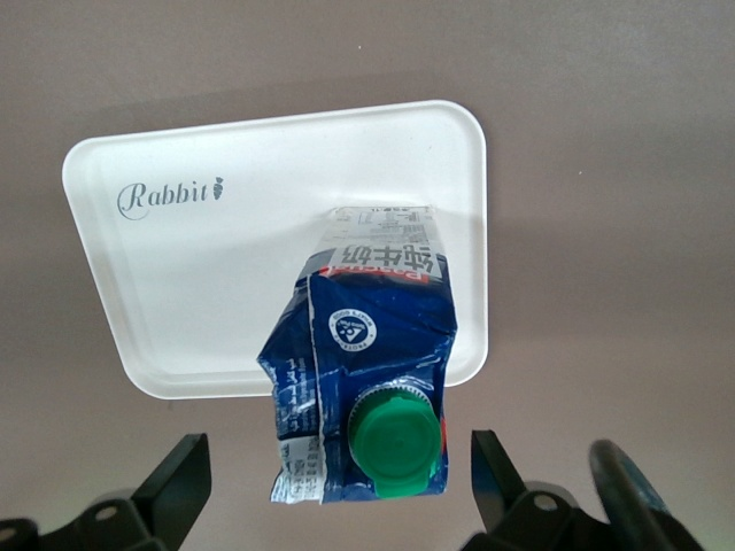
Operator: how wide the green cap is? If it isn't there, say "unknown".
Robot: 1.2 inches
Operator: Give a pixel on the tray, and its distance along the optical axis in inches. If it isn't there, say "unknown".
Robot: (x=230, y=276), 13.7 inches
